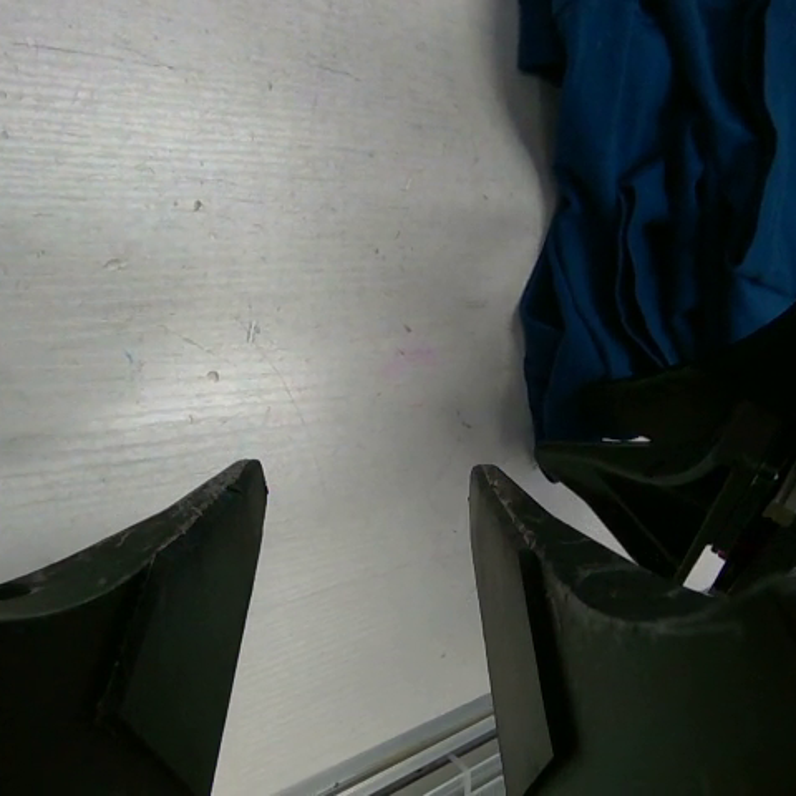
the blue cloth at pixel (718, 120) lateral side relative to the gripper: Right.
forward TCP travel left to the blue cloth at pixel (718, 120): 17.8cm.
